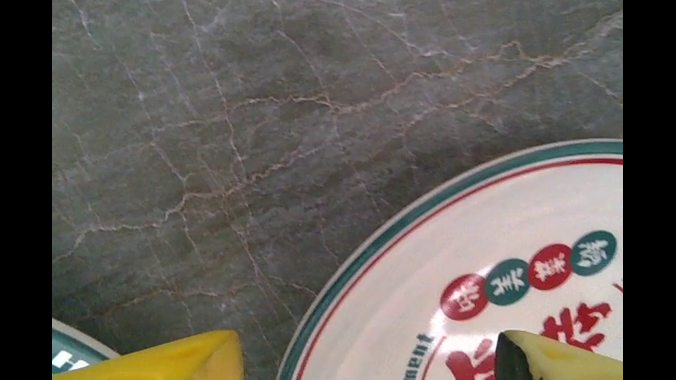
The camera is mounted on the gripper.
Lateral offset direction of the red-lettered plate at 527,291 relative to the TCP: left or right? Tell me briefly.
right
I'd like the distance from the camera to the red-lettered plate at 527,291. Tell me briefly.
Looks like 13.8 centimeters.
